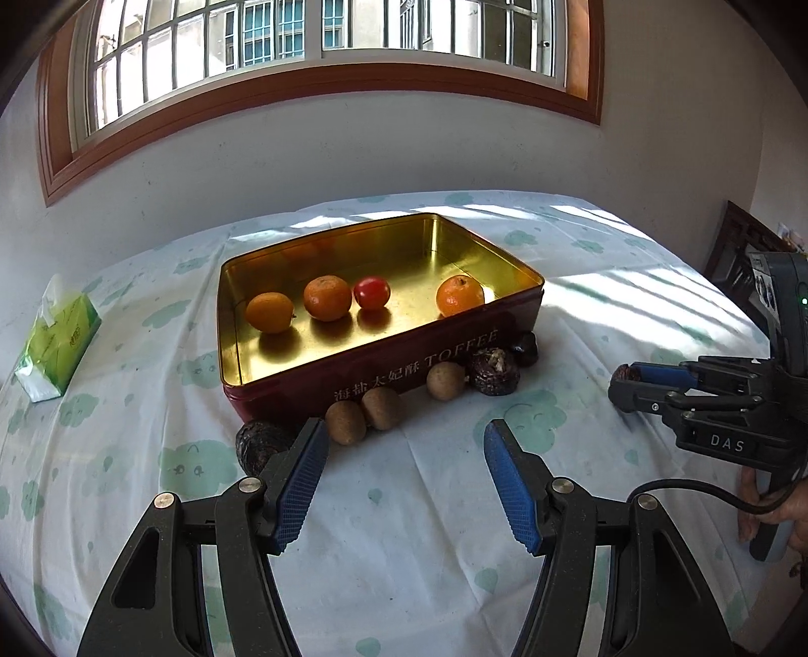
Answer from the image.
1. Which of the orange near 458,293 or the brown ball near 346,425 has the larger y coordinate if y increases downward in the image?
the brown ball
2. With view-space z negative in front of the camera, would the brown ball or the orange near 458,293 have a z of smaller magnitude? Answer the orange near 458,293 or the brown ball.
the brown ball
3. If the cherry tomato near 371,293 were moved to exactly where the brown ball is, would it look bigger in the photo?
yes
4. Turn the image upside down: which of the orange near 458,293 or the brown ball would now appear lower?
the orange
